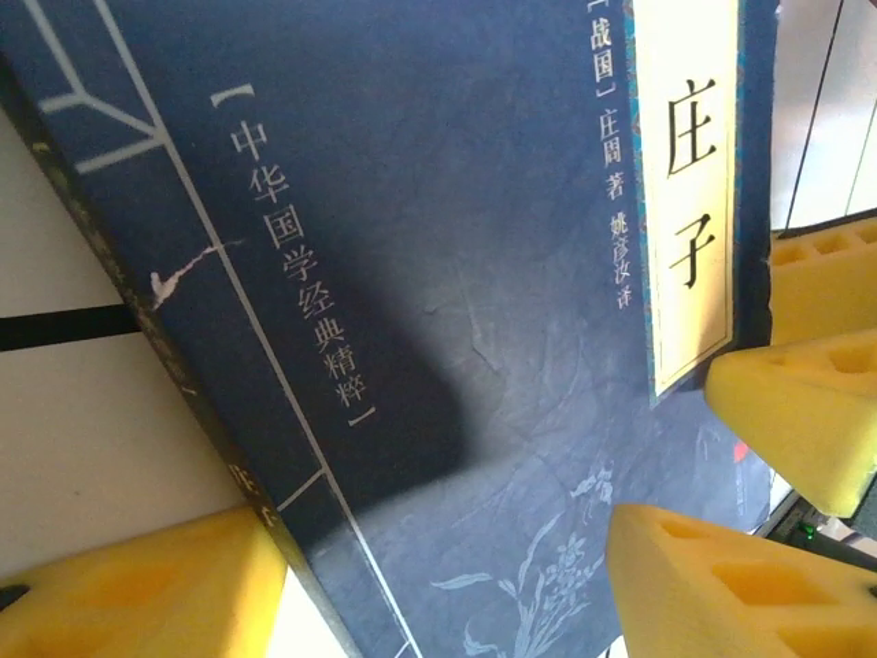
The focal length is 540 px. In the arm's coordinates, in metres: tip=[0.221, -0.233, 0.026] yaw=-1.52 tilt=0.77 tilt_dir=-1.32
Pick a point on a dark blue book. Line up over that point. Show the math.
Dark blue book: at (433, 250)
Where the gripper would land: (428, 518)
Error right in the picture ~ 0.000 m
Error up in the picture ~ 0.048 m
Picture right, in the arm's axes = (cos(yaw), sin(yaw)) = (cos(-1.52), sin(-1.52)) = (0.051, -0.999)
Picture up, in the arm's axes = (-sin(yaw), cos(yaw)) = (0.999, 0.051)
Move = error right * picture right + error up * picture up = 0.000 * (0.051, -0.999) + 0.048 * (0.999, 0.051) = (0.048, 0.002) m
Goal = tip + move = (0.221, -0.233) + (0.048, 0.002) = (0.269, -0.231) m
Distance to move = sqrt(0.048**2 + 0.002**2) = 0.048 m
Lined up already (within 0.02 m)? 0.048 >= 0.02, so no
